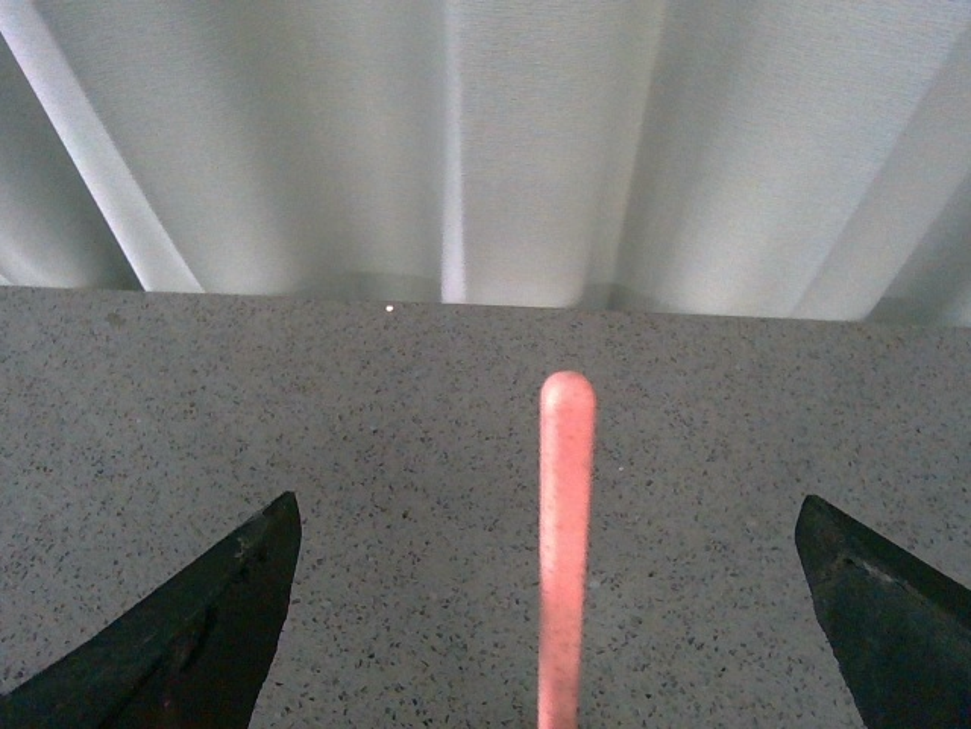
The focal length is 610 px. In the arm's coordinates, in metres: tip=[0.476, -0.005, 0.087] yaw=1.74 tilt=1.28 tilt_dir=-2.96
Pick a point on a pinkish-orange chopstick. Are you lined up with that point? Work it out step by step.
Pinkish-orange chopstick: pixel (566, 547)
Where the gripper would land if lowered straight down: (534, 507)
Gap right in the picture ≈ 0.005 m
Gap up in the picture ≈ -0.009 m
Picture right, in the arm's axes = (cos(yaw), sin(yaw)) = (cos(1.74), sin(1.74)) = (-0.168, 0.986)
Picture up, in the arm's axes = (-sin(yaw), cos(yaw)) = (-0.986, -0.168)
Move = gap right × picture right + gap up × picture up = 0.005 × (-0.168, 0.986) + (-0.009) × (-0.986, -0.168) = (0.008, 0.006) m
Goal = tip + move = (0.476, -0.005) + (0.008, 0.006) = (0.484, 0.001) m
Distance to move = √(0.008² + 0.006²) = 0.010 m
Lined up (within 0.02 m)? 0.010 < 0.02, so yes
